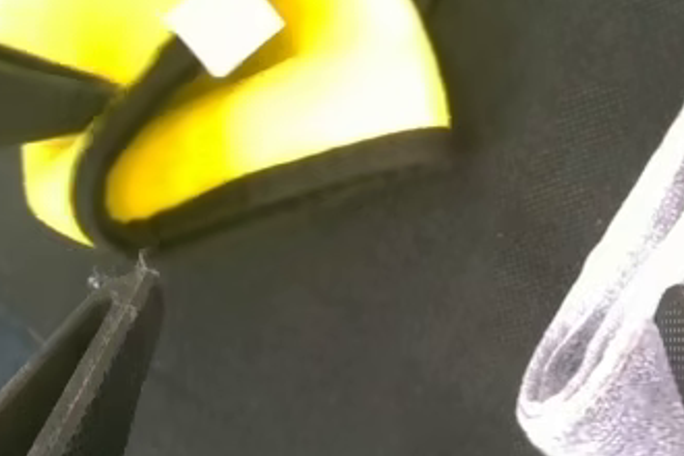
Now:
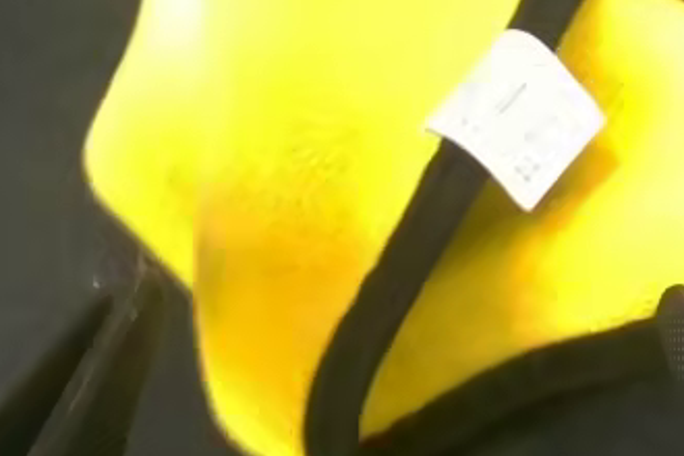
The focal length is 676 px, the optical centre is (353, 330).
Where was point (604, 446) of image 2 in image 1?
[334, 266]
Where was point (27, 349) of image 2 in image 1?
out of view
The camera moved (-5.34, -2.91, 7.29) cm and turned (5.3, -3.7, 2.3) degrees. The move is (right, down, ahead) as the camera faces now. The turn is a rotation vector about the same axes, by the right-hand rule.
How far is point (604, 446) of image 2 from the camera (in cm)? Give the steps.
Same point in image 1: (334, 266)
Lens distortion: small
Without the rotation = (334, 266) rotated by (-5.3, 3.7, -2.3) degrees = (376, 329)
Disparity in x = 376 − 604 = -228 px
Pixels from centre = 376 − 353 = 23 px
Depth = (focal length × move right − pixels from centre × move ahead) / disparity = (676 × (-5.34) − 23 × 7.29) / (-228) = (-3609.84 − 167.67) / (-228) = -3777.51 / (-228) = 16.6 cm
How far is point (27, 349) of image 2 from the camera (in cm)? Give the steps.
Same point in image 1: out of view, so can't triangulate
Estimated depth ≈ 23.9 cm
